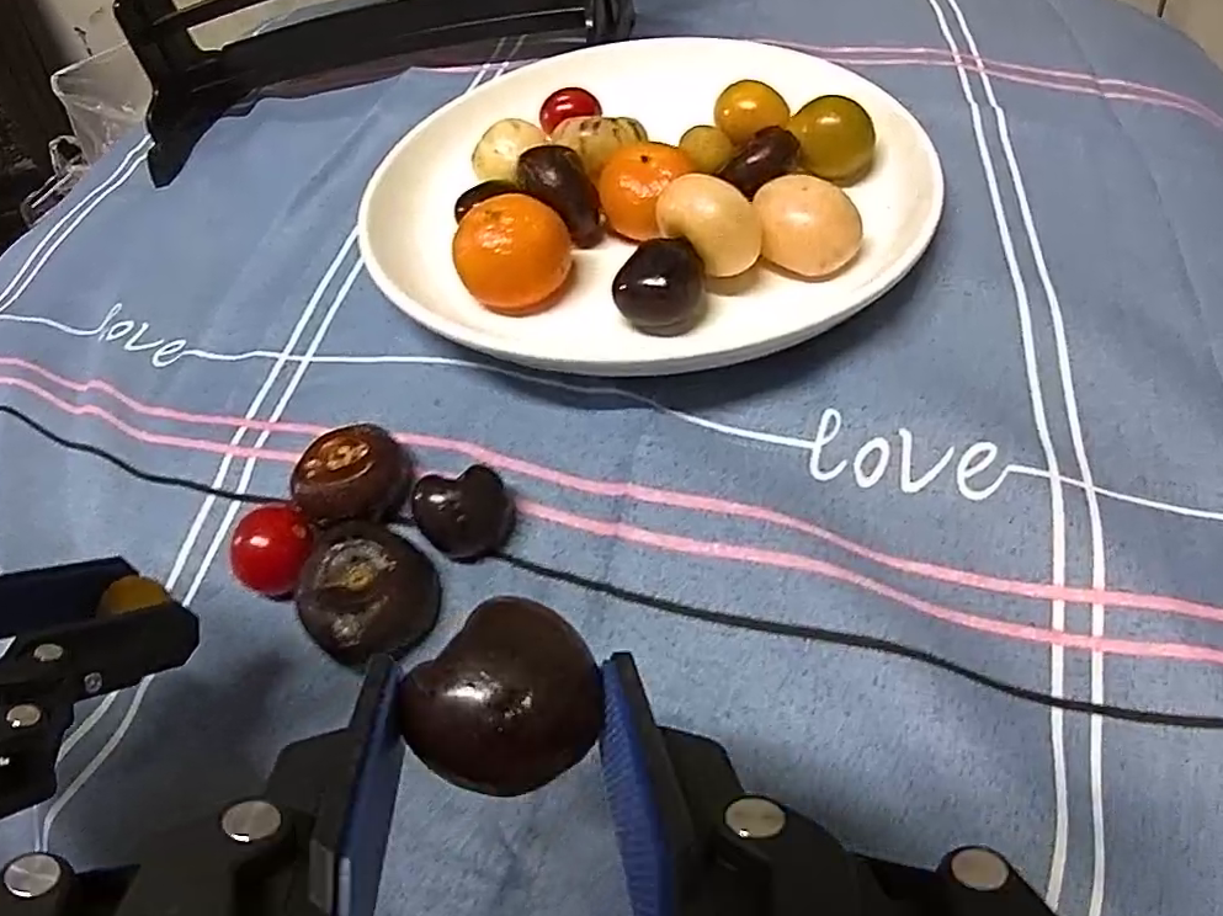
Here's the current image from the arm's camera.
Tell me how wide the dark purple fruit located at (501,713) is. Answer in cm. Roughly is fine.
It's about 3 cm across.
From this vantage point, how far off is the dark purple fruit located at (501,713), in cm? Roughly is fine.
Depth: 11 cm.
